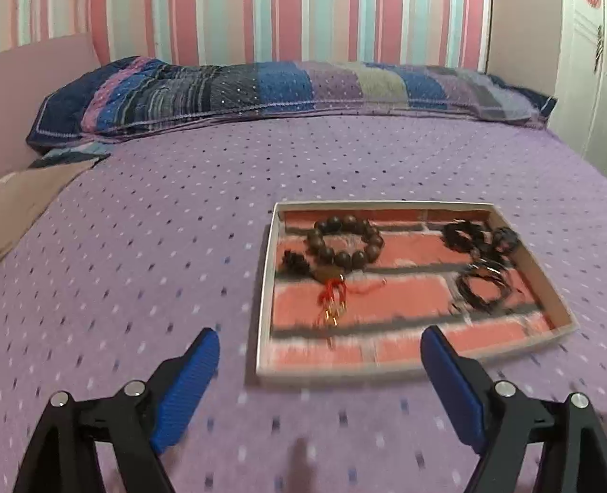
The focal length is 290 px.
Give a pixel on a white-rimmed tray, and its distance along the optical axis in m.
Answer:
[264, 307], 0.267 m

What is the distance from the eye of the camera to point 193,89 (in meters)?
0.843

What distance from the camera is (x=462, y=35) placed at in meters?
1.193

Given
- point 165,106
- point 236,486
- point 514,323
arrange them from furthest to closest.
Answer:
point 165,106, point 514,323, point 236,486

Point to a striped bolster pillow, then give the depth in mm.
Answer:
(269, 92), 839 mm

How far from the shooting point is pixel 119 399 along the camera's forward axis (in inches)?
2.61

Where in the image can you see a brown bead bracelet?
(345, 242)

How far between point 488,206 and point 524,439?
1.415 feet

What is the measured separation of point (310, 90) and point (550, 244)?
2.606ft

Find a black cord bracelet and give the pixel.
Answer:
(484,288)

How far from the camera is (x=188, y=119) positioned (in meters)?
0.830

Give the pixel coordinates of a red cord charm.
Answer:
(331, 297)

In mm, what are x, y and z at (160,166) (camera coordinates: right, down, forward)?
(-333, -185, 605)

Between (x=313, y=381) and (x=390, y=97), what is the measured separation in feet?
3.064

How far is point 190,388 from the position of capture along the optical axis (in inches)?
3.37

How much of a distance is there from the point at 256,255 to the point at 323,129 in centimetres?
51.9

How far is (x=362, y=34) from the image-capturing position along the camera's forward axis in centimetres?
122.8

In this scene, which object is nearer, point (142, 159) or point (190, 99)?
point (142, 159)

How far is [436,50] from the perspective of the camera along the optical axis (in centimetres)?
127.1

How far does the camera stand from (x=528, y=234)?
38.3cm

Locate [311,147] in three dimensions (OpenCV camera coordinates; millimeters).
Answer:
(17, -230, 654)

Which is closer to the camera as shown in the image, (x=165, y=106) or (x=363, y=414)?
(x=363, y=414)
